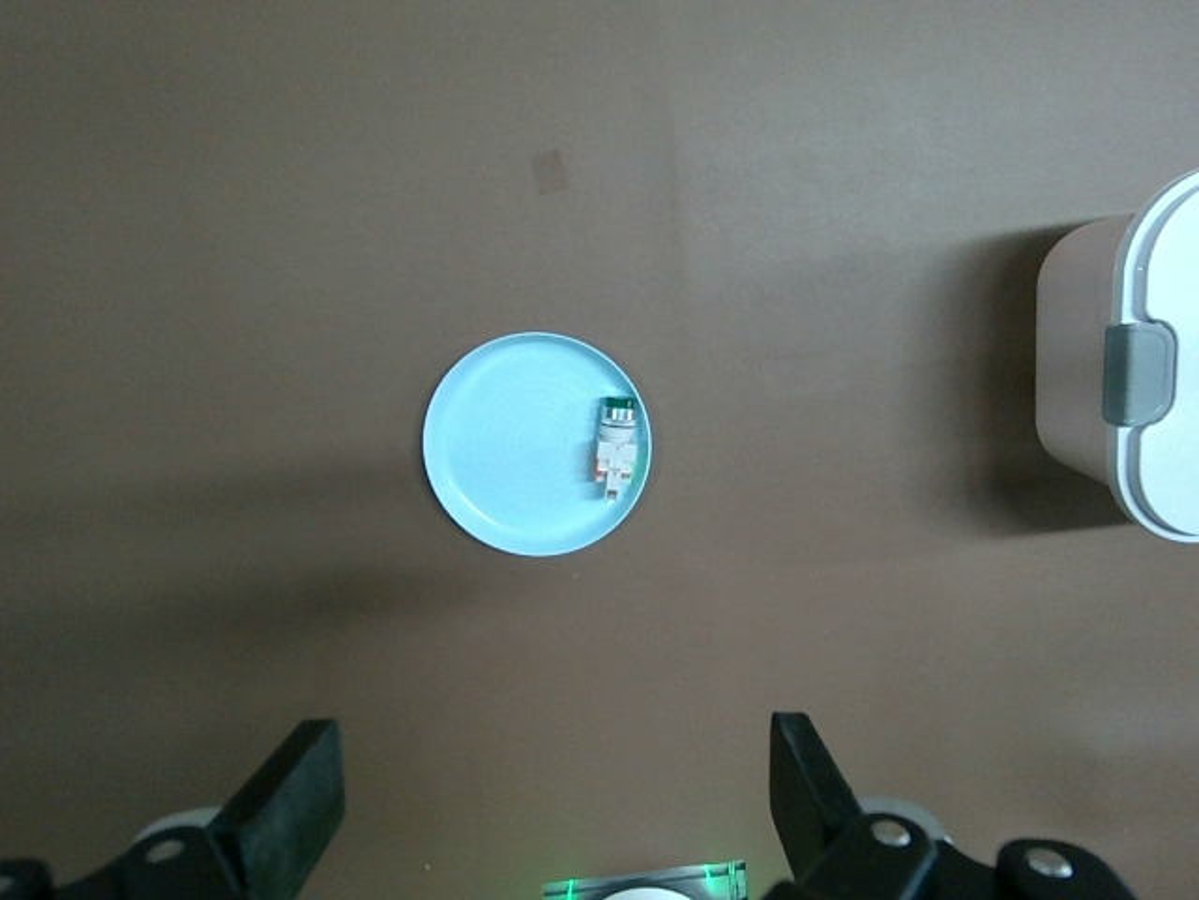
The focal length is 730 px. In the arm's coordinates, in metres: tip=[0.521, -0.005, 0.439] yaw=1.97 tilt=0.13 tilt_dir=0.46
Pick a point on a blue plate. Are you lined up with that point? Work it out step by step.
Blue plate: pixel (506, 462)
Going straight down, the gripper lands at: (588, 416)
Gap right in the image ≈ -0.068 m
Gap up in the image ≈ -0.035 m
Image right, in the arm's axes = (cos(yaw), sin(yaw)) = (cos(1.97), sin(1.97)) = (-0.389, 0.921)
Image up, in the arm's axes = (-sin(yaw), cos(yaw)) = (-0.921, -0.389)
Move = gap right × image right + gap up × image up = -0.068 × (-0.389, 0.921) + (-0.035) × (-0.921, -0.389) = (0.059, -0.049) m
Target = tip + move = (0.521, -0.005) + (0.059, -0.049) = (0.580, -0.054) m
Distance to move = √(0.059² + (-0.049)²) = 0.077 m
Lined up (within 0.02 m)? 0.077 ≥ 0.02, so no
